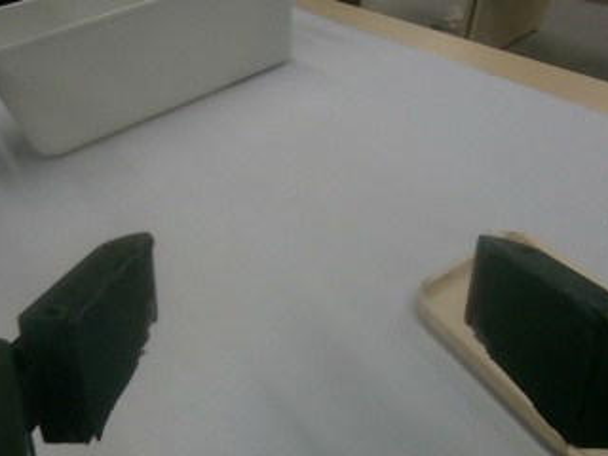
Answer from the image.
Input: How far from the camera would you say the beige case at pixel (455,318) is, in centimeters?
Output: ~21.9cm
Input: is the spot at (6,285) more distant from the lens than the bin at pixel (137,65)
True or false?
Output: false
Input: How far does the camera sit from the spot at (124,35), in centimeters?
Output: ~30.4cm
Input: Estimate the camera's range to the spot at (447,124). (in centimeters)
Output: ~33.9cm
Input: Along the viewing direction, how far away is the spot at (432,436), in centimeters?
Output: ~18.0cm
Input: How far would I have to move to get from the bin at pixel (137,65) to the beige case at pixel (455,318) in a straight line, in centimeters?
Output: ~29.5cm
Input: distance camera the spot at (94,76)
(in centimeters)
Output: ~30.6cm
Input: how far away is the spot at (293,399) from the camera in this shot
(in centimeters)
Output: ~19.1cm
